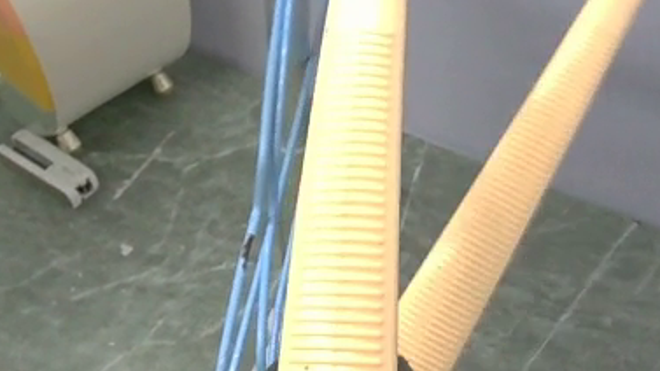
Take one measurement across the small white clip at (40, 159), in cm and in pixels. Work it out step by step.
Actual span ≈ 10.1 cm
Edges: (11, 139), (92, 195)
Apparent span = √((92 − 11)² + (195 − 139)²) = 98 px
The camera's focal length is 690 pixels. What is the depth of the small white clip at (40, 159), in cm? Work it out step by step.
Distance from the camera = focal length × actual span ÷ apparent span = 690 × 10.1 ÷ 98 = 71.1 cm
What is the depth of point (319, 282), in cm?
10.8
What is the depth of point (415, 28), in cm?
67.5
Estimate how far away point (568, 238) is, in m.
0.72
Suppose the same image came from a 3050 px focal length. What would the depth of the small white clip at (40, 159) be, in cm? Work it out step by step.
Distance from the camera = focal length × actual span ÷ apparent span = 3050 × 10.1 ÷ 98 = 314.3 cm
